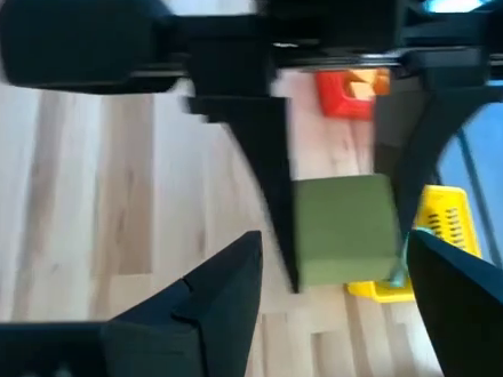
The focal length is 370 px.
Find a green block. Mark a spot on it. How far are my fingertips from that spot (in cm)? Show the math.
Where the fingertips would meet: pixel (341, 246), depth ≈ 10.9 cm
Green block: pixel (348, 243), depth ≈ 13.2 cm
Ahead = object depth − fingertip depth = 13.2 − 10.9 = 2.3 cm
Right of the fingertips ≈ 0.5 cm
Down from the fingertips ≈ 0.3 cm
Total distance = √(ahead² + right² + down²) = √(2.3² + 0.5² + 0.3²) = 2.4 cm
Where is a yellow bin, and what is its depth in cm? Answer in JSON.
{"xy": [444, 211], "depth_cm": 43.3}
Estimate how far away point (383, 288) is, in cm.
36.5
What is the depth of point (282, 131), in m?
0.123
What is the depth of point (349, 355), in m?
0.349
